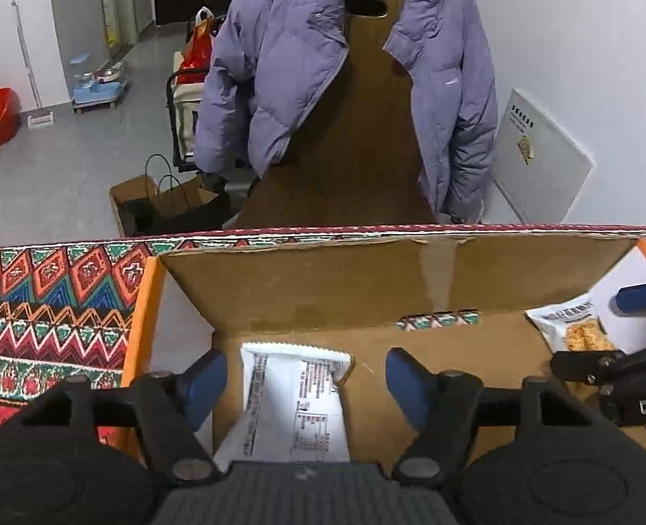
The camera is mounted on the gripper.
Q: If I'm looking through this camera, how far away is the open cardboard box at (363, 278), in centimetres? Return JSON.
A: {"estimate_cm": 20.7}
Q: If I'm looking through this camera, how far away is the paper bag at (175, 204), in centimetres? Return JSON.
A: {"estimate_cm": 96.0}
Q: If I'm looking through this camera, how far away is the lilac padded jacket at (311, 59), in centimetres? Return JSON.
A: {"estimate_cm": 70.4}
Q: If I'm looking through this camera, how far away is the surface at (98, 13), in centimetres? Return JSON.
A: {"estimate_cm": 204.5}
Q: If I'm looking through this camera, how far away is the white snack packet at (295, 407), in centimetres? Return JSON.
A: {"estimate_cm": 17.8}
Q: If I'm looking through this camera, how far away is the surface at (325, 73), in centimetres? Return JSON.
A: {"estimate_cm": 71.6}
